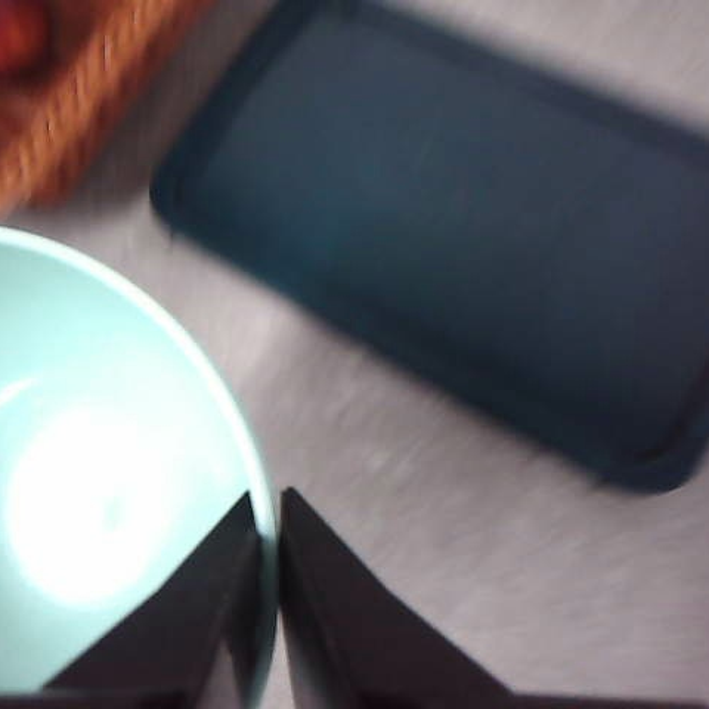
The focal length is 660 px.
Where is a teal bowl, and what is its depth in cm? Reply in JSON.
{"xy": [6, 489], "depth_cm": 16.8}
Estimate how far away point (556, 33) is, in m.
0.32
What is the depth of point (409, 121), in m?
0.32
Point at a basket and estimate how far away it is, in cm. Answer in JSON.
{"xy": [36, 148], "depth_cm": 27.8}
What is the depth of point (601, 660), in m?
0.25
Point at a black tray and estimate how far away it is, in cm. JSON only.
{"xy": [463, 238], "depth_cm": 29.8}
